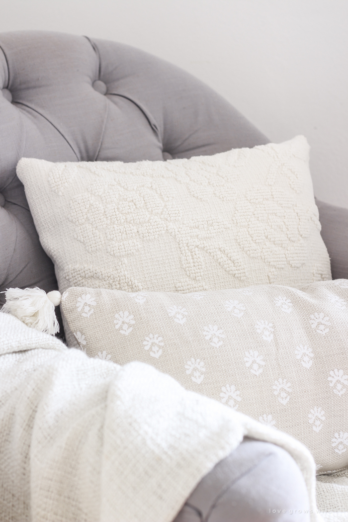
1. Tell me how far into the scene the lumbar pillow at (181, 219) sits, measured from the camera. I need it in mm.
925 millimetres or so.
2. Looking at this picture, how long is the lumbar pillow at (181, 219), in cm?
Somewhere around 47.0 centimetres.
